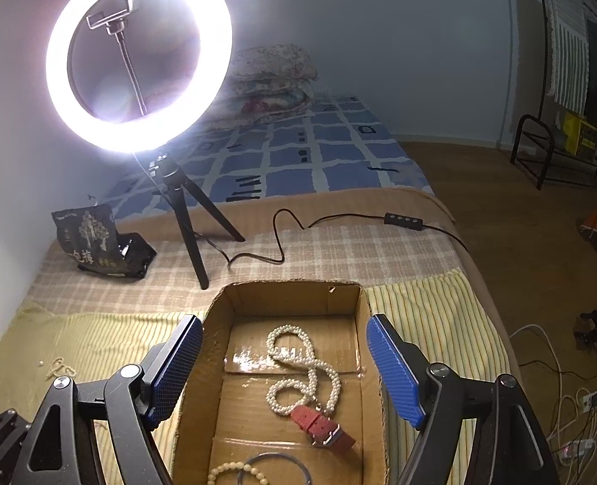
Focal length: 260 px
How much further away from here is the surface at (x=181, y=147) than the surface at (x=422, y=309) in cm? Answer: 60.0 centimeters
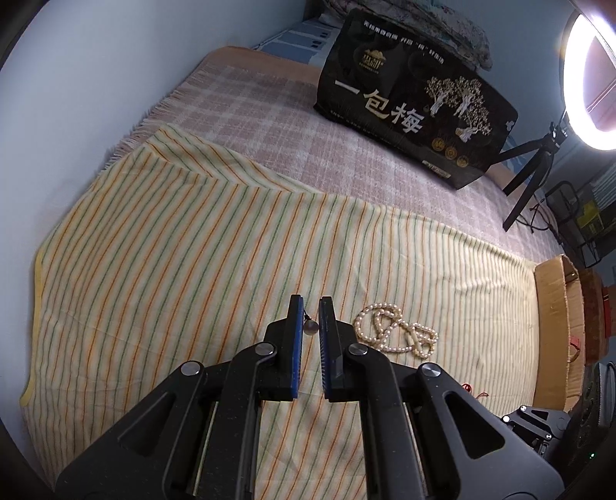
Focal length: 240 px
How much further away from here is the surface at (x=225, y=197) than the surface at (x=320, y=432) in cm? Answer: 5.3 centimeters
